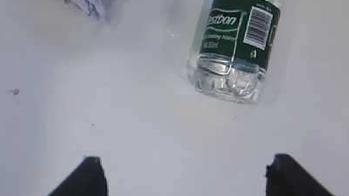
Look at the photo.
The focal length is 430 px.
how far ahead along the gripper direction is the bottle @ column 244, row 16 9.3 inches
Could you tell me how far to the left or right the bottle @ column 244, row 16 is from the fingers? 2.1 inches to the right
